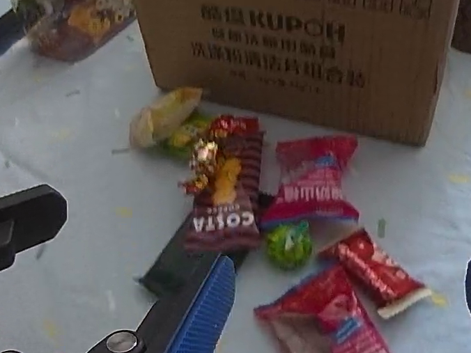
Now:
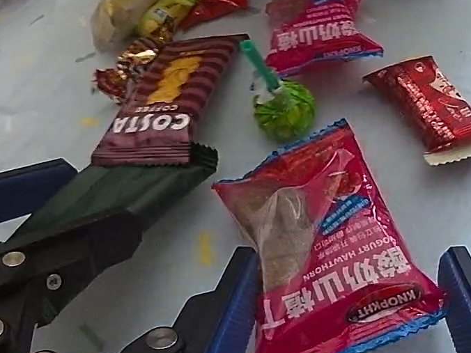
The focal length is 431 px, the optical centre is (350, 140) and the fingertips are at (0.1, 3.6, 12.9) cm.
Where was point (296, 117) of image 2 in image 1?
[301, 255]
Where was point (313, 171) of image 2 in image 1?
[322, 299]
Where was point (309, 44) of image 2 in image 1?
[307, 200]
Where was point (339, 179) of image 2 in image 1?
[342, 306]
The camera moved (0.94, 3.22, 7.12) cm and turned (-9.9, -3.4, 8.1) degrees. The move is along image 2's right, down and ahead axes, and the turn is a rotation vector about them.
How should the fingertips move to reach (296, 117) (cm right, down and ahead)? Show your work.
Match in image 1: (301, 255)
Lens distortion: small
Without the rotation = (301, 255) rotated by (9.9, 3.4, -8.1) degrees = (339, 182)
Parallax in y = 182 − 117 = 65 px
Pixels from centre = 182 − 140 = 42 px
Depth = (focal length × move down − pixels from centre × move ahead) ÷ parallax = (431 × 3.22 − 42 × 7.12) ÷ 65 = (1387.82 − 299.04) ÷ 65 = 1088.78 ÷ 65 = 16.8 cm
Right of the camera = (x − centre x) × depth ÷ focal length = (296 − 350) × 16.8 ÷ 431 = -2.1 cm
Down from the camera = (y − centre y) × depth ÷ focal length = (117 − 140) × 16.8 ÷ 431 = -0.9 cm
Offset = (right, down, depth) − fingertips = (-2.1, -0.9, 16.8) − (0.1, 3.6, 12.9) = (-2.2, -4.5, 3.9) cm
Between the fingers? no
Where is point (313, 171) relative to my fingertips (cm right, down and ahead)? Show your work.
Match in image 1: (322, 299)
Lens distortion: too large to triangulate
Estimated depth ≈ 14.0 cm
Right of the camera = (x − centre x) × depth ÷ focal length = (313 − 350) × 14.0 ÷ 431 = -1.2 cm
Down from the camera = (y − centre y) × depth ÷ focal length = (171 − 140) × 14.0 ÷ 431 = 1.0 cm
Offset = (right, down, depth) − fingertips = (-1.2, 1.0, 14.0) − (0.1, 3.6, 12.9) = (-1.3, -2.6, 1.1) cm
Between the fingers? no
